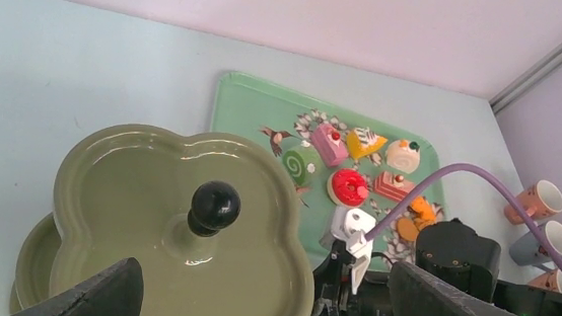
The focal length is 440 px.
how much to nudge the hand left or right for the black knob at x=214, y=205
No need to be exact. Say it as you would aloud.
=> left three centimetres
Project the fingertip-to-black knob at x=214, y=205 vector onto the approach axis: how long is it? No need to be exact. Say it as you would aloud.
=> nine centimetres
